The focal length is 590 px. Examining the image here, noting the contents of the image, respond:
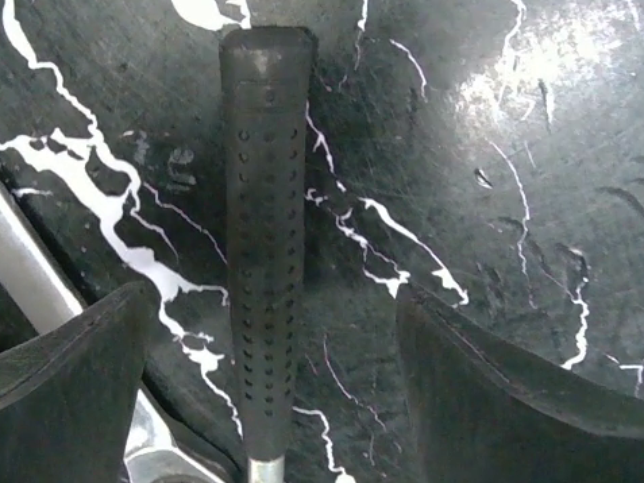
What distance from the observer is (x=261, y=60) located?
12.8 cm

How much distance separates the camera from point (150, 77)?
5.58 inches

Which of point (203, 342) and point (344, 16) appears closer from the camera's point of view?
point (344, 16)

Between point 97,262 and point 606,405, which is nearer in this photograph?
point 606,405

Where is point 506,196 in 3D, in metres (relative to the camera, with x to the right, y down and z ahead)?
(0.048, -0.012, 0.155)

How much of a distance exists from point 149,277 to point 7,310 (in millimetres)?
49

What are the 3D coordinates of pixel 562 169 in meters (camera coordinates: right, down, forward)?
(0.060, -0.018, 0.152)

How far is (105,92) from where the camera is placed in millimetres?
144

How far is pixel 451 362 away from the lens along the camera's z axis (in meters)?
0.10

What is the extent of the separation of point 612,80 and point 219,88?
0.307 ft

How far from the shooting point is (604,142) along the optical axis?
148 millimetres

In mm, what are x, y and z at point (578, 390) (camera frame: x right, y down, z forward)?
(35, 21, 85)

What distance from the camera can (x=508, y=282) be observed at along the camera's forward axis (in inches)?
6.61

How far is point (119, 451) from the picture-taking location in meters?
0.12

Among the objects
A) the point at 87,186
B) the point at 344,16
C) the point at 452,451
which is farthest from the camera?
the point at 87,186

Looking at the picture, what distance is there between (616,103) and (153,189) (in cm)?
11.8

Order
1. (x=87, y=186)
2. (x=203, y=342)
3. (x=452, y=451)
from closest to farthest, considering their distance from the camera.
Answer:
(x=452, y=451) → (x=87, y=186) → (x=203, y=342)

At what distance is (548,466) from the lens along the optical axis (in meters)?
0.07

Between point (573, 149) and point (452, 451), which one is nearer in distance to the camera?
point (452, 451)

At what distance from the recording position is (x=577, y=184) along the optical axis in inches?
6.04

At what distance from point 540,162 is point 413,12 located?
0.05m

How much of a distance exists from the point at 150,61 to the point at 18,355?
7.9cm
